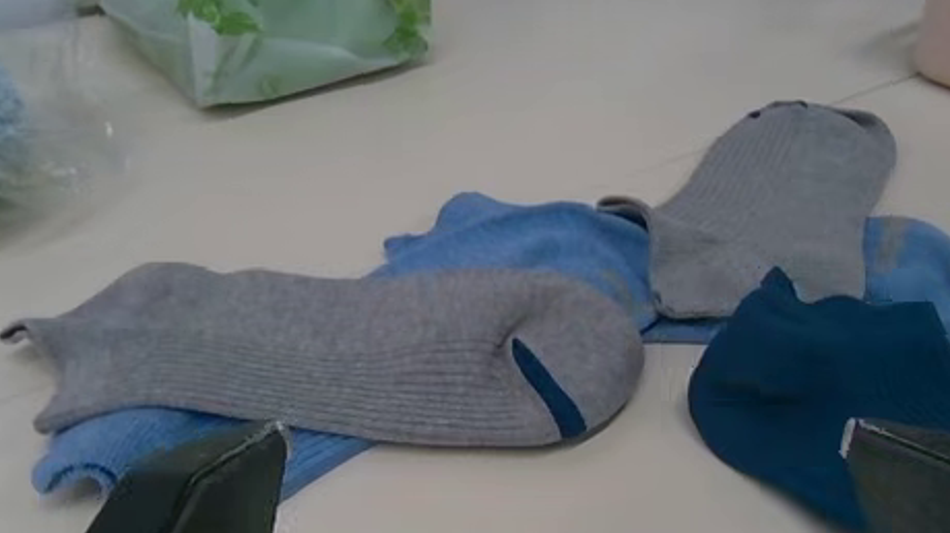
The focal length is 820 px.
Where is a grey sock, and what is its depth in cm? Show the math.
Location: (451, 358)
Endpoints: (39, 350), (640, 361)
Size in the image = sqrt((640 - 39)^2 + (361 - 350)^2) = 601 px
Actual size ≈ 19.5 cm
Depth = focal length * actual size / size in the image = 820 * 19.5 / 601 = 26.6 cm
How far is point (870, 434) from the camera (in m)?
0.095
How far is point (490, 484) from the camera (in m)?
0.232
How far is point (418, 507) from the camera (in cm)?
22.6
